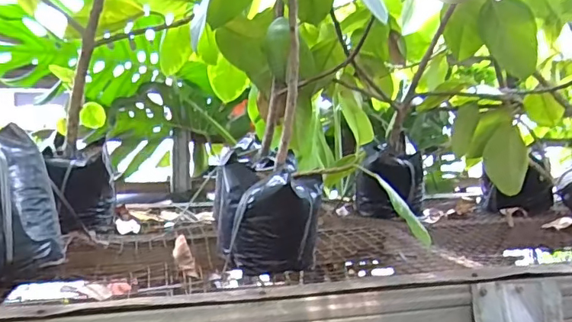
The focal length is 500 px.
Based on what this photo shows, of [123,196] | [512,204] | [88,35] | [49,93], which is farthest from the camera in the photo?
[123,196]

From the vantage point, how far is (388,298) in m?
0.637

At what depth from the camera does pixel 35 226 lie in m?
0.643

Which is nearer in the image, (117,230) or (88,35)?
(88,35)

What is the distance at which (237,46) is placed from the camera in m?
0.958

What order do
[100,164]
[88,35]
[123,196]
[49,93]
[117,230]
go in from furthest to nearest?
[123,196] > [49,93] > [117,230] > [100,164] > [88,35]

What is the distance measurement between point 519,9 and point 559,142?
142.8 cm

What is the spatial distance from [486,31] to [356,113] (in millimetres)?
559

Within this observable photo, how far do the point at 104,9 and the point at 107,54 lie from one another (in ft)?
1.960

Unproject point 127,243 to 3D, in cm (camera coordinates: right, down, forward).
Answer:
(-28.9, 15.0, 91.9)

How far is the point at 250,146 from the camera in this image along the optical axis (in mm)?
1191

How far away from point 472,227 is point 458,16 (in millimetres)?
467

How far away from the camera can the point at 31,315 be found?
53.8cm

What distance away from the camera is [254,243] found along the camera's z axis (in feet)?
2.425

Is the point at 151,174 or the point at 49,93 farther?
the point at 151,174

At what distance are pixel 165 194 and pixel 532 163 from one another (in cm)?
120.8

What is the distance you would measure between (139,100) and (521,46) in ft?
3.884

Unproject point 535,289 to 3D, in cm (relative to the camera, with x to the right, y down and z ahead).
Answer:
(34.8, 17.9, 70.2)

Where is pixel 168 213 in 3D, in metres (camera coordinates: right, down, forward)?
(-0.305, 0.135, 1.302)

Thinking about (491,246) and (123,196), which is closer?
(491,246)

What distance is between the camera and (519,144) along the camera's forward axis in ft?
3.793

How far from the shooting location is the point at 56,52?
1.430 meters

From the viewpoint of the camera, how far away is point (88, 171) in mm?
955
